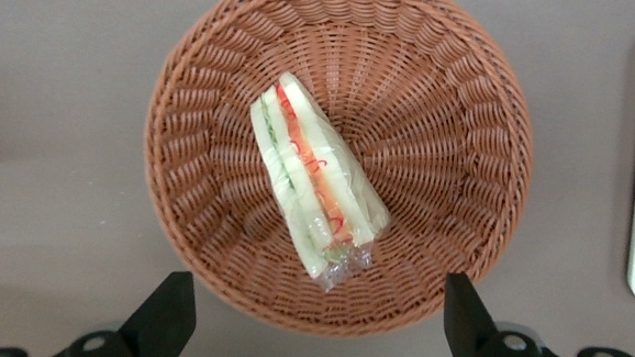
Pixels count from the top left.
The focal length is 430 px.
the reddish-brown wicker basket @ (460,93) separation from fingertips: 22 cm.
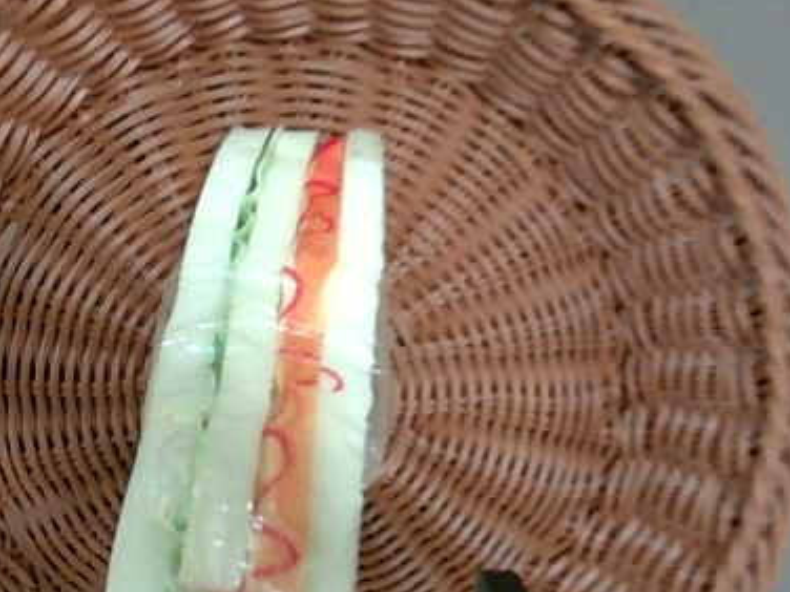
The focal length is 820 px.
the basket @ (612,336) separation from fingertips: 16 cm.
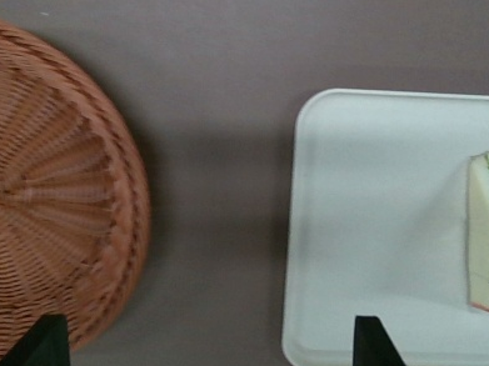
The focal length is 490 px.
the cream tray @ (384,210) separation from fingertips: 30 cm.
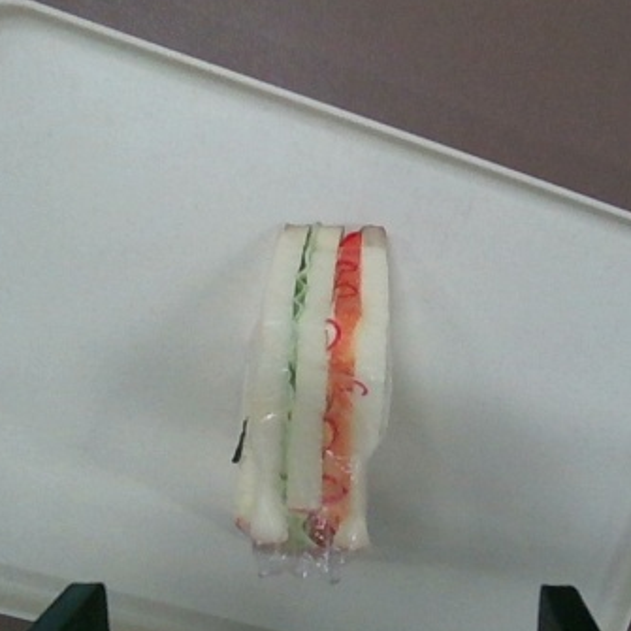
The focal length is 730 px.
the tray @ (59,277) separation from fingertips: 22 cm.
